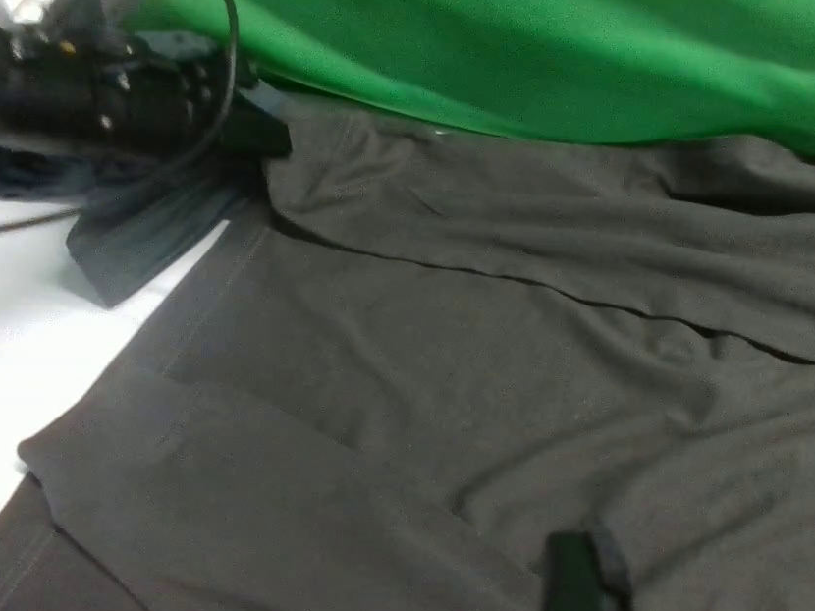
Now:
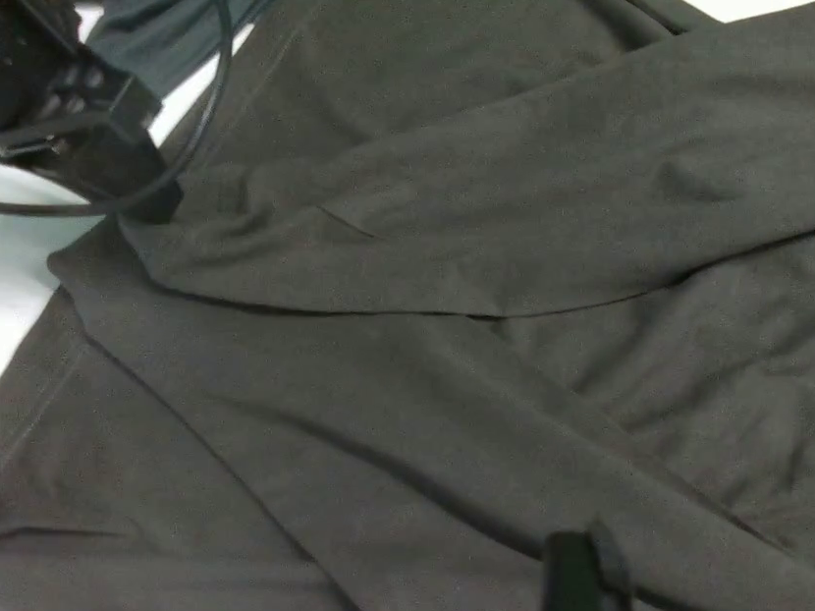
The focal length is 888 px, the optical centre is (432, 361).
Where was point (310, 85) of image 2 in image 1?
[281, 276]
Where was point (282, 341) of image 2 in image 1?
[247, 525]
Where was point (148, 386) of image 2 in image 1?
[112, 574]
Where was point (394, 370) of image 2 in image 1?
[357, 554]
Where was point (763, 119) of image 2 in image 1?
[702, 309]
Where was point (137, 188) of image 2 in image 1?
moved
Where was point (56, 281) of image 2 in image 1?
[26, 467]
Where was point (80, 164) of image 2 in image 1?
moved
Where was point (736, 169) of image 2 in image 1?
[680, 355]
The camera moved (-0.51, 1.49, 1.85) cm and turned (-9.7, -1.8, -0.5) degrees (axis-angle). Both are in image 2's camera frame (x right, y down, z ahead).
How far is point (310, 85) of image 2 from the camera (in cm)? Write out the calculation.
In image 1: (281, 276)
Lens distortion: small
Corrected for the turn = (281, 276) rotated by (9.7, 1.8, 0.5) degrees = (307, 120)
Shift in y = 120 - 85 = 35 px
Pixels from centre = 120 - 361 = -241 px
Depth = (focal length × move down - pixels from centre × move ahead) / shift = (888 × 1.49 - (-241) × 1.85) / 35 = (1323.12 - (-445.85)) / 35 = 1768.97 / 35 = 50.5 cm
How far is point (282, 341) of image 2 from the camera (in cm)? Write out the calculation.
In image 1: (247, 525)
Lens distortion: small
Corrected for the turn = (247, 525) rotated by (9.7, 1.8, 0.5) degrees = (278, 371)
Shift in y = 371 - 341 = 30 px
Pixels from centre = 371 - 361 = 10 px
Depth = (focal length × move down - pixels from centre × move ahead) / shift = (888 × 1.49 - 10 × 1.85) / 30 = (1323.12 - 18.5) / 30 = 1304.62 / 30 = 43.5 cm
